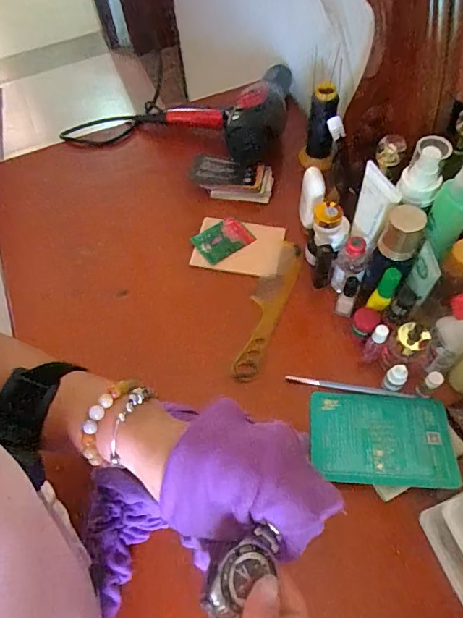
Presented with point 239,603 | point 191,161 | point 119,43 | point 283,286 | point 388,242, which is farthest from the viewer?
point 119,43

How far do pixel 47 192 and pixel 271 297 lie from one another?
45.0 centimetres

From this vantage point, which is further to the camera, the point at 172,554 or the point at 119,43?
the point at 119,43

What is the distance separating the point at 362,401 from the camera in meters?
0.509

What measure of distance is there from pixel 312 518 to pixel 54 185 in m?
0.699

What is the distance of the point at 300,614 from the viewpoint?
26.6 centimetres

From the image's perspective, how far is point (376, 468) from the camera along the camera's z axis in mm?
459

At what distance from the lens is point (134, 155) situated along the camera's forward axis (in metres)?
0.735

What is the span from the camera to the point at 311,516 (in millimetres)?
278

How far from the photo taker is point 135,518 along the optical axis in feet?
1.459

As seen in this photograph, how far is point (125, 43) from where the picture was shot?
1923 millimetres

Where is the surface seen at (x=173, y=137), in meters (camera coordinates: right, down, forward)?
(-0.097, -0.284, 0.743)

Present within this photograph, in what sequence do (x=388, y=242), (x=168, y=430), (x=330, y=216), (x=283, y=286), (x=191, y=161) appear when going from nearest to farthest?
(x=168, y=430), (x=388, y=242), (x=330, y=216), (x=283, y=286), (x=191, y=161)

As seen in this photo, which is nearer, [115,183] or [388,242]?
[388,242]

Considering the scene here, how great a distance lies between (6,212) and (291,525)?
729 mm

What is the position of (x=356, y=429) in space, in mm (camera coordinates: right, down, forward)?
(137, 132, 489)

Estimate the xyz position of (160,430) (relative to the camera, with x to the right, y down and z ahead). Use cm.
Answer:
(-5.1, 8.7, 32.0)

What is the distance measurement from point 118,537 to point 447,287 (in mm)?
422

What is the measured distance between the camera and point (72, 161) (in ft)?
2.469

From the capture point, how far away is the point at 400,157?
1.682 feet

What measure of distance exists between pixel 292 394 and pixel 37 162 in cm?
58.6

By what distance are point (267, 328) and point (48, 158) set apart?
495 mm

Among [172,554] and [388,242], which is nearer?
[388,242]
